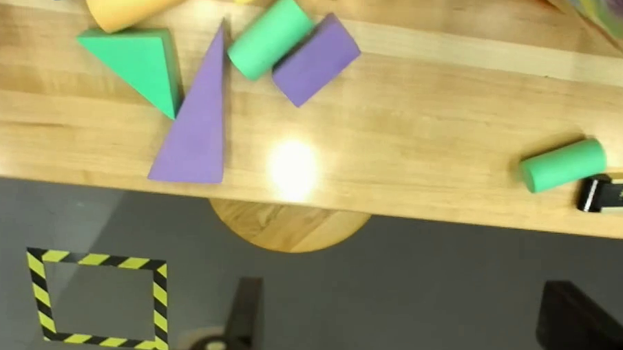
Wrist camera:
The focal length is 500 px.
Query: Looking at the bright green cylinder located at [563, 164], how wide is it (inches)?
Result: 1.5 in
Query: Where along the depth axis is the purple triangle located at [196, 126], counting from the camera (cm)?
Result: 47.2 cm
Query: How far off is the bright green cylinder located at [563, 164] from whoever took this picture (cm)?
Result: 51.2 cm
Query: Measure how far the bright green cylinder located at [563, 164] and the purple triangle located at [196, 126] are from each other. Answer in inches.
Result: 14.4 in
